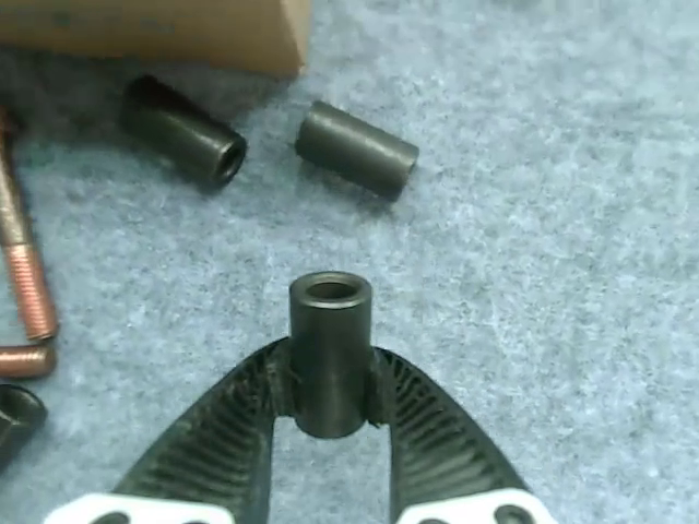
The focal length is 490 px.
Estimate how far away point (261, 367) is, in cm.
11.1
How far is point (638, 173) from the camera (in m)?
0.159
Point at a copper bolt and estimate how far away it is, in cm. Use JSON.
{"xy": [23, 360], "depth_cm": 15.1}
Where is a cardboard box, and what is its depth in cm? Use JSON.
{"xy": [253, 35], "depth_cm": 13.0}
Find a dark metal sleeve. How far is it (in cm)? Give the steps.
Location: (335, 141)
Edges: (302, 124), (408, 176)
Size in pixels = √((408 − 302)² + (176 − 124)²) = 118 px
True size ≈ 3.5 cm
Depth = focal length × true size / size in pixels = 490 × 3.5 / 118 = 14.5 cm
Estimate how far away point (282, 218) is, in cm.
15.8
